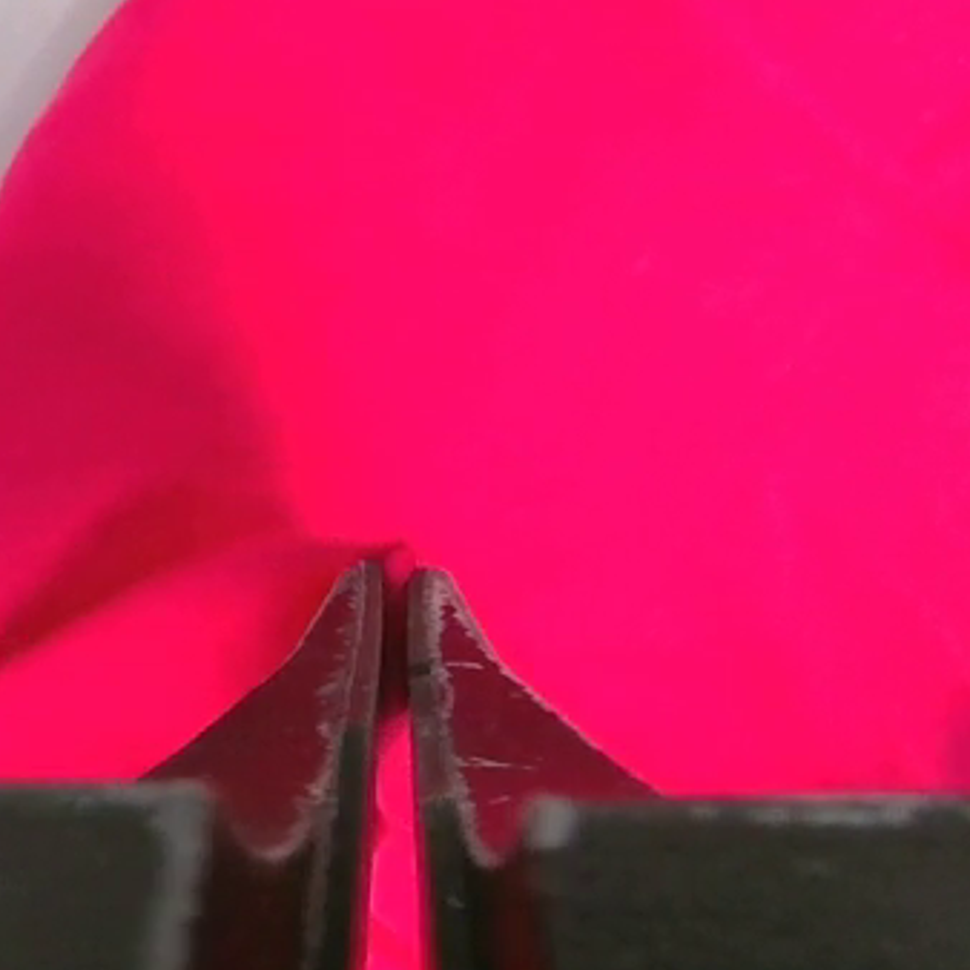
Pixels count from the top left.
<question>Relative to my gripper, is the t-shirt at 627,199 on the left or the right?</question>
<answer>Right.</answer>
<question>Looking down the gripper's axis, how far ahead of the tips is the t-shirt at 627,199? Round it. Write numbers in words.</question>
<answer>Ten centimetres.</answer>
